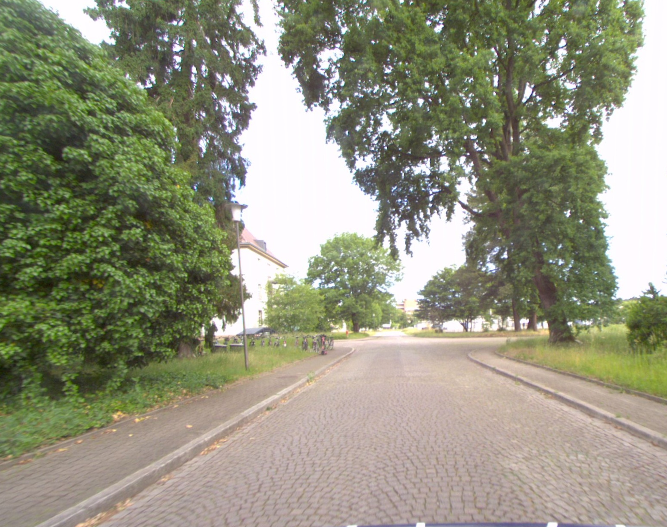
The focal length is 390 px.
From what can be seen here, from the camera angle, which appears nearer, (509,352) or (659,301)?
(659,301)

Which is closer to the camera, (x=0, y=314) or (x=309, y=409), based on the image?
(x=0, y=314)

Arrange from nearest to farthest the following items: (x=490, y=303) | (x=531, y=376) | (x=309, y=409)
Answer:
(x=309, y=409) < (x=531, y=376) < (x=490, y=303)

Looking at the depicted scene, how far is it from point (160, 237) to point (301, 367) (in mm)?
10214

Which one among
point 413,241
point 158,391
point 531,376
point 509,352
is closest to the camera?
point 158,391

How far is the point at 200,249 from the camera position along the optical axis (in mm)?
9605

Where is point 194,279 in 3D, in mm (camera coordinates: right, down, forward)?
(-2914, 436, 9648)

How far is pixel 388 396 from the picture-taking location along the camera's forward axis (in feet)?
29.0

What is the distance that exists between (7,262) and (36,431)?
7.78ft

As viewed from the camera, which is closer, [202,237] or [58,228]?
[58,228]

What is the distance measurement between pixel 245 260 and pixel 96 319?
4531 cm

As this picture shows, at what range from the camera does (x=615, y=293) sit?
687 inches

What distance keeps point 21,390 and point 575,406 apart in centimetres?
897

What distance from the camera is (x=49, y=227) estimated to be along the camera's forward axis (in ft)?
22.4

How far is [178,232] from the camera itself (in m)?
8.51

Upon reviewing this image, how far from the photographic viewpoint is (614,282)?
20.0 meters

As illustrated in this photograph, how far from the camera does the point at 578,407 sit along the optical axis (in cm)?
618

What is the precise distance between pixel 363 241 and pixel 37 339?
62.8m

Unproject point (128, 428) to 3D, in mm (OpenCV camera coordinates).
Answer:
(-3279, 2775, 7029)

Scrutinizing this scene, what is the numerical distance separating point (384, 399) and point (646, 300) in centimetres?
1091

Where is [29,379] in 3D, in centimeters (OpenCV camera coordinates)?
(-433, 178, 671)

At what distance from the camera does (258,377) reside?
43.0ft

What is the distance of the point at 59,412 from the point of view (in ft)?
23.3
